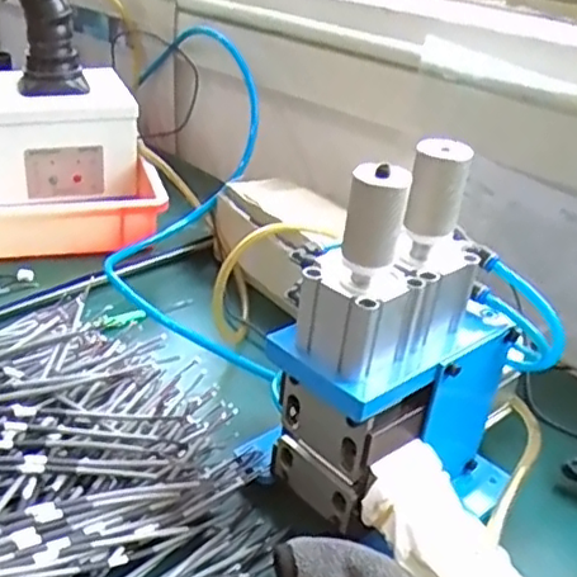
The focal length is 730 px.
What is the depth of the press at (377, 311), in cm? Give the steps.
Endpoints: (462, 142), (343, 534)
True size ≈ 26.9 cm
Size in the image = √((462 − 343)² + (534 − 142)²) = 410 px
Distance from the camera = focal length × true size ÷ size in the image = 730 × 26.9 ÷ 410 = 47.9 cm
